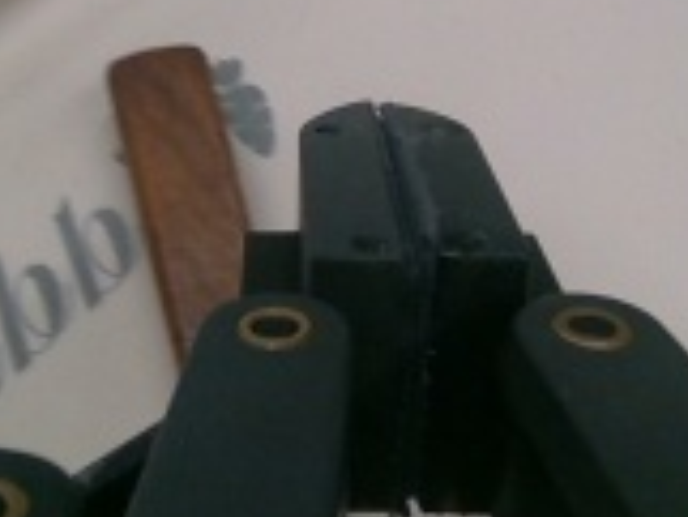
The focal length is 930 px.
1. Which of the point at (536, 49) and the point at (91, 296) is the camera farther from?
the point at (536, 49)
2. Which of the point at (40, 326) and the point at (96, 32) is the camera farther from?
the point at (96, 32)
3. Estimate the distance between the camera and the point at (485, 74).
16.0 centimetres
